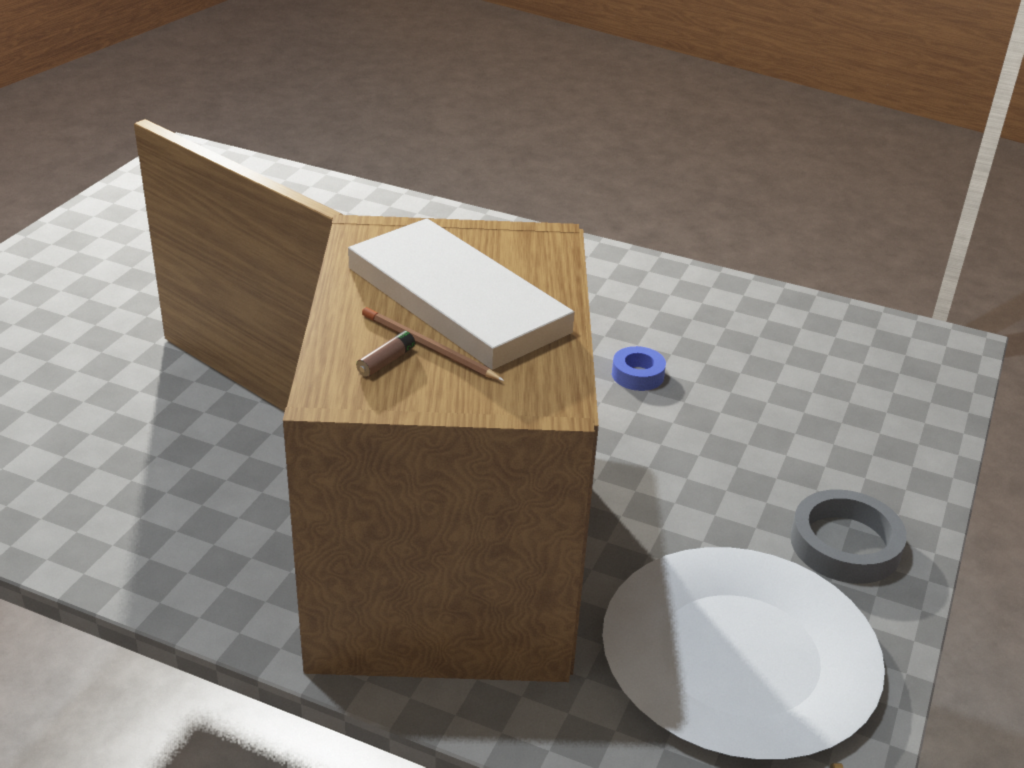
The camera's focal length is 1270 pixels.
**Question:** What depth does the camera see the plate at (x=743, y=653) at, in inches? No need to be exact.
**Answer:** 42 in.

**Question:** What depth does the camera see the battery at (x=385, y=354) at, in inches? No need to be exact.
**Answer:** 37 in.

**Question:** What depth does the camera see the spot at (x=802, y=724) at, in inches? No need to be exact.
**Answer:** 39 in.

